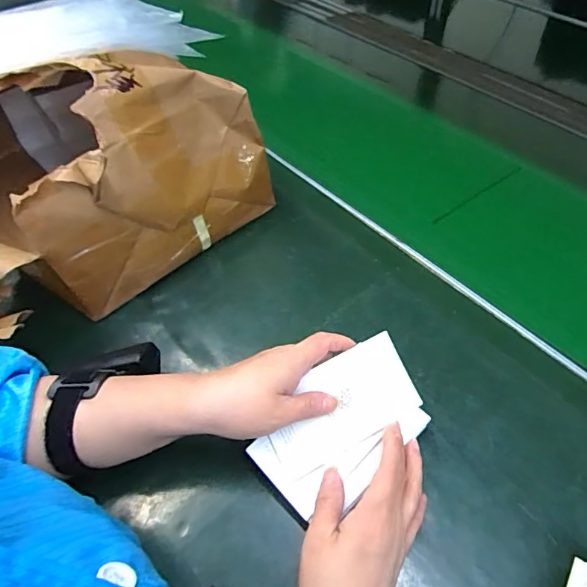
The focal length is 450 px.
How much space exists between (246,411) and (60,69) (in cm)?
34.4

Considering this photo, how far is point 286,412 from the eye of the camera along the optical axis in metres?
0.333

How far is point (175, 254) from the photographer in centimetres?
50.3

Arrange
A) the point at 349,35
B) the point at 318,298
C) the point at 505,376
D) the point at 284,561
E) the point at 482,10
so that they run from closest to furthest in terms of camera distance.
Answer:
the point at 284,561
the point at 505,376
the point at 318,298
the point at 349,35
the point at 482,10

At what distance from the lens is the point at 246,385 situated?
1.087ft

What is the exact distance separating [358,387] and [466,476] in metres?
0.111

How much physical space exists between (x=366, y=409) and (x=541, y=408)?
0.159 metres

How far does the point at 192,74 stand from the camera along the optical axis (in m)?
0.452

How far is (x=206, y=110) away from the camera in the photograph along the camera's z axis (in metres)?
0.472

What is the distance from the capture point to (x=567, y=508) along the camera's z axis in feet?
1.087

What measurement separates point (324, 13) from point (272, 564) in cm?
108.2

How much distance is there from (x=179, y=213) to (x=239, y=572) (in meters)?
0.322

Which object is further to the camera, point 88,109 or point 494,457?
point 88,109

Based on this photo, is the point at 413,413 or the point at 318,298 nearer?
the point at 413,413

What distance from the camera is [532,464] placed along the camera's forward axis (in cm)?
35.2

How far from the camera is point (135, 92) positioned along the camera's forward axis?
42.2cm

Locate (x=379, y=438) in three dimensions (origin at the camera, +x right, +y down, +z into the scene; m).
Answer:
(0.070, 0.113, 0.356)

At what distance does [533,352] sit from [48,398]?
408 millimetres

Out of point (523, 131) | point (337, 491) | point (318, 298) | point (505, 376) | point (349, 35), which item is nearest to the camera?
point (337, 491)

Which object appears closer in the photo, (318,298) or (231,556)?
(231,556)

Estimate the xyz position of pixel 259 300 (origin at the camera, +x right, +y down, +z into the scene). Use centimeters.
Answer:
(-3.1, 0.7, 49.6)

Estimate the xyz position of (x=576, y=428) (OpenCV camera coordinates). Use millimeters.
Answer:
(243, 116, 363)

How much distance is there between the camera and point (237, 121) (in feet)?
1.598
